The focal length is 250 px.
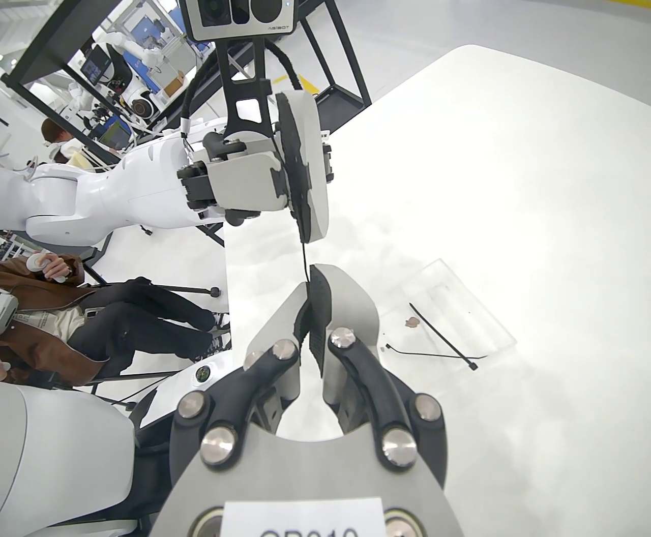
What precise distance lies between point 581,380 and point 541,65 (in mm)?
429

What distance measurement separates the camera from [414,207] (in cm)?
31.2

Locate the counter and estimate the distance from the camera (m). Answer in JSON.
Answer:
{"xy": [508, 178], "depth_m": 0.269}

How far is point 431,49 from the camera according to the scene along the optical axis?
1.431 m

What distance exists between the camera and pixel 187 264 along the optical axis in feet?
4.512

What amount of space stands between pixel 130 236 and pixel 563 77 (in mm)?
2485

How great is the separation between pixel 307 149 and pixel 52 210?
40.5cm

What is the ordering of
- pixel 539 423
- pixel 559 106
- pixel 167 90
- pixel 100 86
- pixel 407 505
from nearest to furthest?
pixel 407 505, pixel 539 423, pixel 559 106, pixel 100 86, pixel 167 90

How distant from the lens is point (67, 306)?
2.612ft

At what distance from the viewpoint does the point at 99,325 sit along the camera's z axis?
0.748 m

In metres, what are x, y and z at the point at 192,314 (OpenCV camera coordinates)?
(-0.457, 0.176, 0.893)

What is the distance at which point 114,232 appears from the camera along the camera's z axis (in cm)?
215.4

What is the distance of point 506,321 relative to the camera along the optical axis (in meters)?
0.211

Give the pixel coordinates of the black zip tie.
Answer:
(303,256)

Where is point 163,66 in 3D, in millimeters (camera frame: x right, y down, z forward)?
(-1273, -1652, 1894)

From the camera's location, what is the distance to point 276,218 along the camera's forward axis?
0.439 metres

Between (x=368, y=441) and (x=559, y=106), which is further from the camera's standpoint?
(x=559, y=106)

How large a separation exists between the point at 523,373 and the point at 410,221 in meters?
0.189

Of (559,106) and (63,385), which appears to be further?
(63,385)
